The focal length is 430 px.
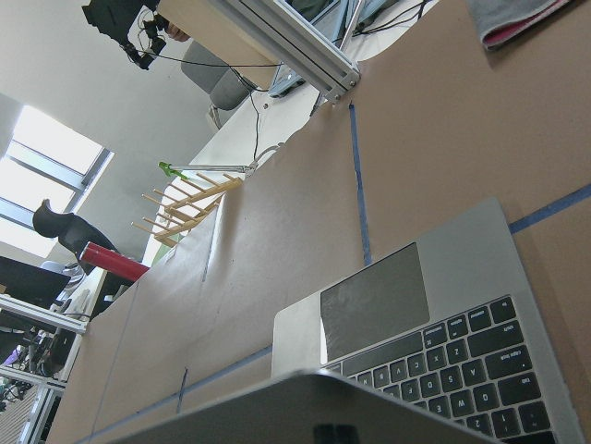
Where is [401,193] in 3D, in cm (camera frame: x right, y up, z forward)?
(11.7, 3.0, 47.7)

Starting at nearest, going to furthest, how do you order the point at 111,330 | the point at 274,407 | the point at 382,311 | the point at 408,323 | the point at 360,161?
the point at 274,407 → the point at 408,323 → the point at 382,311 → the point at 360,161 → the point at 111,330

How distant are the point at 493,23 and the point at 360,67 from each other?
0.277 m

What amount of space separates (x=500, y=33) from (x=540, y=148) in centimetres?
15.6

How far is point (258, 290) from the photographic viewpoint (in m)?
0.628

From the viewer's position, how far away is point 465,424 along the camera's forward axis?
0.977 feet

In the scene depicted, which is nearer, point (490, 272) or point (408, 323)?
point (490, 272)

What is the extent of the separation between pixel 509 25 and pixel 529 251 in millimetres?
248

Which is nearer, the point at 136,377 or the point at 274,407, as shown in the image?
the point at 274,407

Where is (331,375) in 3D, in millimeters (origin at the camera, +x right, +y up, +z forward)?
(11, -51, 142)

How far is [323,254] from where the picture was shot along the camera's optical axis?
1.770 ft

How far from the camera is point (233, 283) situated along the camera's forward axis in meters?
0.703

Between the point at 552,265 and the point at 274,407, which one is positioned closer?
the point at 274,407

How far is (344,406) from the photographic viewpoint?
0.497ft

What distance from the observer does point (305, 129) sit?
2.484 feet

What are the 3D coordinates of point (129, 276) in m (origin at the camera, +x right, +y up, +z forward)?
(-0.556, -0.185, 1.422)

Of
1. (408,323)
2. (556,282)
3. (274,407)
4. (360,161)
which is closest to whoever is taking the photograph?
(274,407)

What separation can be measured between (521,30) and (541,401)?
1.158 ft

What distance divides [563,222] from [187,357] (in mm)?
592

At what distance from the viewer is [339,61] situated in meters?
0.648

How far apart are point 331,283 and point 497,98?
0.261m

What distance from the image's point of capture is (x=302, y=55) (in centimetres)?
64.0

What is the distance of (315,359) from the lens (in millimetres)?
452
